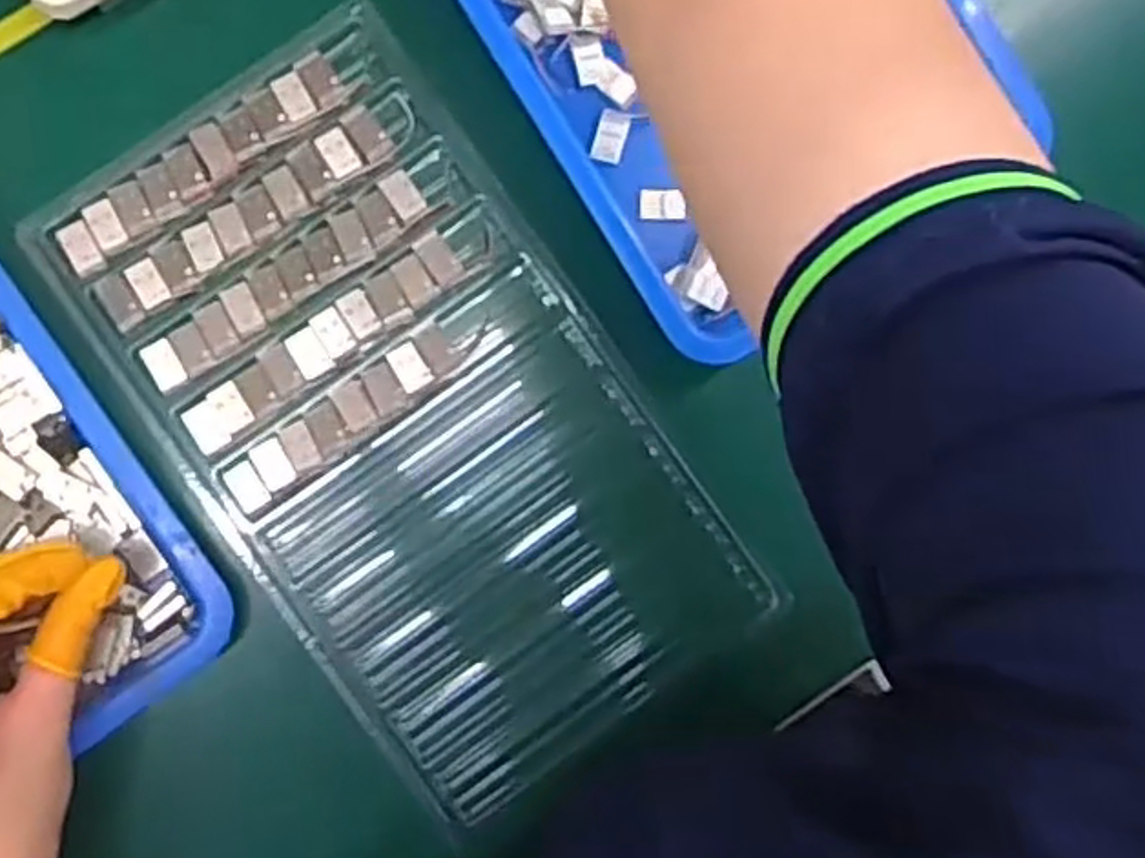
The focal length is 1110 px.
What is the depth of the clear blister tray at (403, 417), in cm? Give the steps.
Opposite edges: (184, 115), (616, 729)
Actual size ≈ 28.9 cm
Size in pixels = √((616 − 184)² + (729 − 115)²) = 751 px
Depth = focal length × actual size ÷ size in pixels = 1110 × 28.9 ÷ 751 = 42.7 cm
